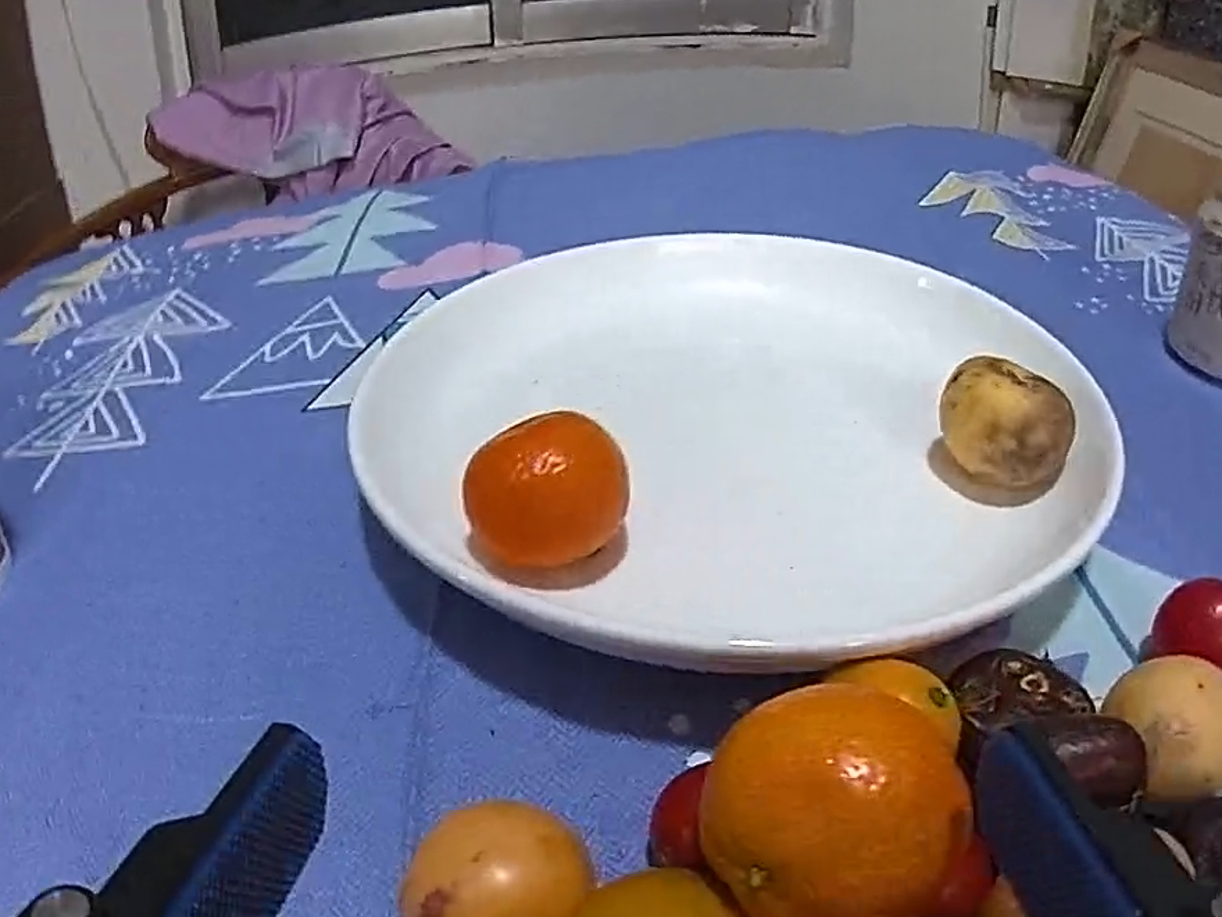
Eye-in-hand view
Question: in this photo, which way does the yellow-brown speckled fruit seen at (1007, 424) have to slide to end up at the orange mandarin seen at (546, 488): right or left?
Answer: Left

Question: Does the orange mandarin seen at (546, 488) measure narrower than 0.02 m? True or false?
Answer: False

